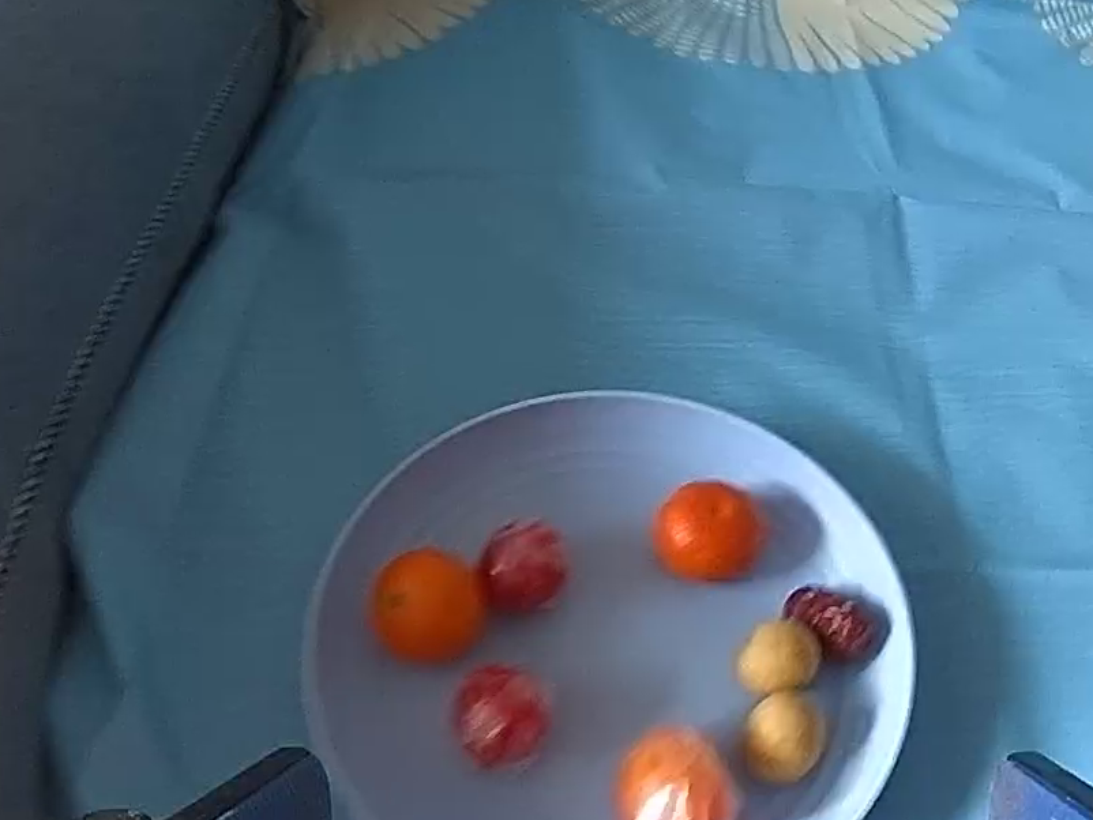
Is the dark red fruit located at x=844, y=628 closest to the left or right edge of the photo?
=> right
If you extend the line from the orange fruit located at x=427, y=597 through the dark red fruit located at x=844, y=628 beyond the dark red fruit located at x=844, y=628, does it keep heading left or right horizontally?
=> right
